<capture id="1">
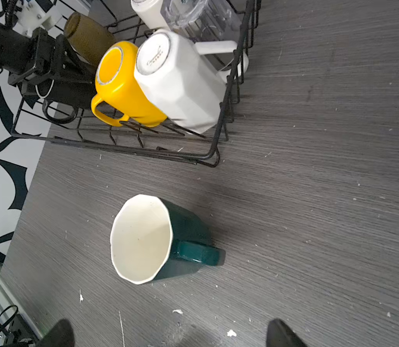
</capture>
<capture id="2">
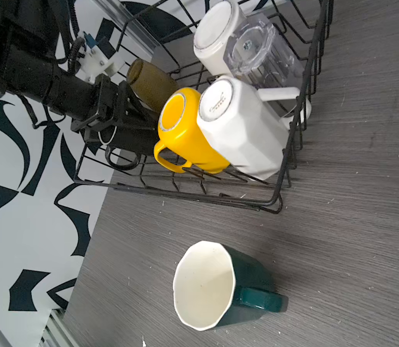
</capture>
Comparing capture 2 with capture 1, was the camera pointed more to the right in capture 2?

no

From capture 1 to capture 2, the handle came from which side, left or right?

left

